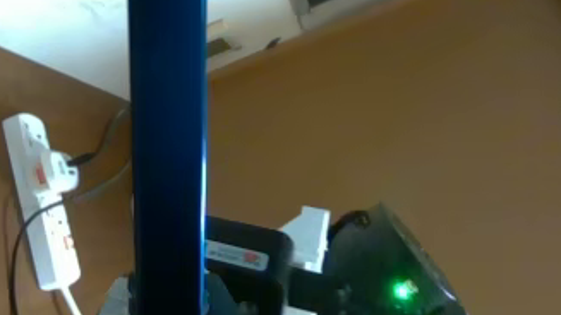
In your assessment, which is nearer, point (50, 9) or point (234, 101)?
point (50, 9)

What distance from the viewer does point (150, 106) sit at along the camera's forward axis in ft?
0.22

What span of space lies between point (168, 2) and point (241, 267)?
144 millimetres

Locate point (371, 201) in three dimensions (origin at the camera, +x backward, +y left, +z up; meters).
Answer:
(-0.992, -0.147, -0.071)

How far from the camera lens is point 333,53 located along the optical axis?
1.02 meters

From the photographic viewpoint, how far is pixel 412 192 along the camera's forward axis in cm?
98.1

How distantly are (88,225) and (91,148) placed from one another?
0.14 metres

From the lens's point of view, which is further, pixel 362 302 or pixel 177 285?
pixel 362 302

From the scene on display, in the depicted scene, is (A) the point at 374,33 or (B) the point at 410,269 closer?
(B) the point at 410,269

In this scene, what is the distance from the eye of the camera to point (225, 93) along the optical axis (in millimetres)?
1050

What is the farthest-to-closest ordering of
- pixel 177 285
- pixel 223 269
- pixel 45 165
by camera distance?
1. pixel 45 165
2. pixel 223 269
3. pixel 177 285

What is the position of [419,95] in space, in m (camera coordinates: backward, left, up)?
(-0.989, -0.228, 0.107)

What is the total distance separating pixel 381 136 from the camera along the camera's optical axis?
3.266 feet

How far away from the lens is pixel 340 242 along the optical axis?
0.29 metres

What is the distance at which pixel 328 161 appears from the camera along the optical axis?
1009mm

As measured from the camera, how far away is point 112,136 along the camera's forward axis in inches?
35.94

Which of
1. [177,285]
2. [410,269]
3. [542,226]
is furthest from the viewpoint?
[542,226]

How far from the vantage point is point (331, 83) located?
101.7cm

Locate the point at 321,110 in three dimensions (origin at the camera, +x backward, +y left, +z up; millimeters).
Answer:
(-1018, -69, 85)

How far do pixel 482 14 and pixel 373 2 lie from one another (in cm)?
17.6

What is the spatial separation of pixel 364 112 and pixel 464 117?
6.10 inches

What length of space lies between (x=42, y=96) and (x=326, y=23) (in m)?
0.54
